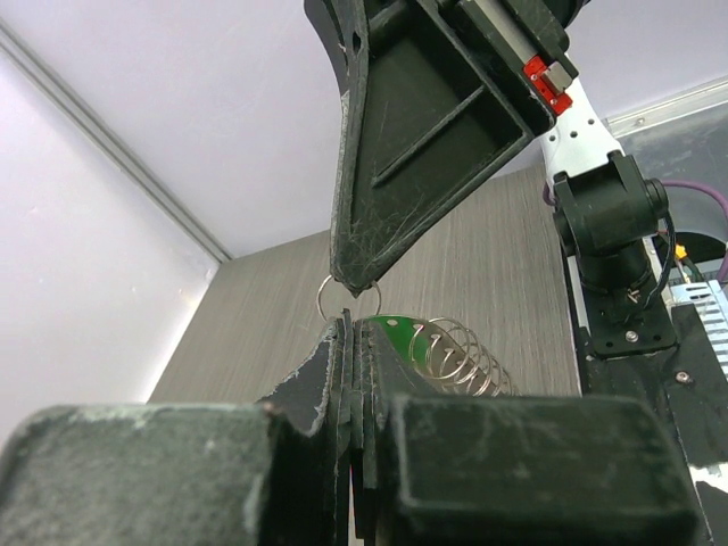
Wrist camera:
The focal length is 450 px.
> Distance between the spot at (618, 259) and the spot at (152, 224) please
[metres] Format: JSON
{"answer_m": 0.823}
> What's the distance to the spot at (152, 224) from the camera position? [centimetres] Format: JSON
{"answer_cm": 89.5}
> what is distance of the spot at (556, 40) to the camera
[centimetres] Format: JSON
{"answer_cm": 14.0}
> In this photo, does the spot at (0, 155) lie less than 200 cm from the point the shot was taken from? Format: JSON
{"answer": true}
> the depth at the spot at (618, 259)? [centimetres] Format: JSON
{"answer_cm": 42.4}
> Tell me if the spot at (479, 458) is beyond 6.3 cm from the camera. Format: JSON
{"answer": false}
